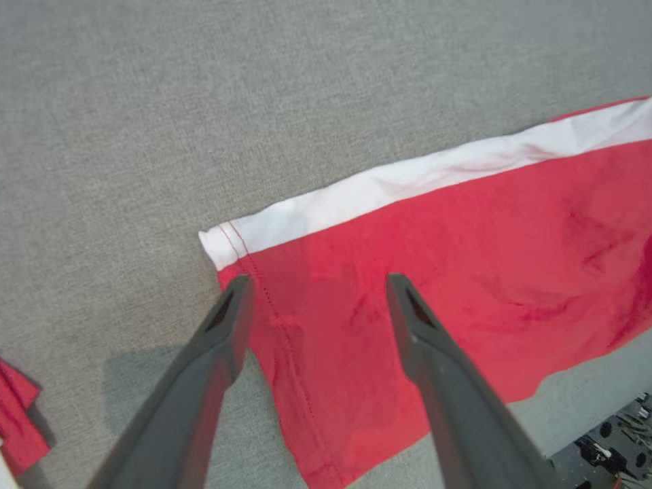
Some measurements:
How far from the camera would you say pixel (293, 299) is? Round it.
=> Around 0.16 m.
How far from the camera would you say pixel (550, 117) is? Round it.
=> Around 0.21 m.
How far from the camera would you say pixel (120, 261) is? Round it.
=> Around 0.16 m.
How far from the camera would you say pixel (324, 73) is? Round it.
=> Around 0.18 m.
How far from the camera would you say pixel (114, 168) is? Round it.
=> Around 0.16 m.
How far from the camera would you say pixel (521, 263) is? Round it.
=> Around 0.18 m.
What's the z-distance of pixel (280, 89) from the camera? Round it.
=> Around 0.18 m.
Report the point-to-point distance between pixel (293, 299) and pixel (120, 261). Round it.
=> Around 0.08 m.
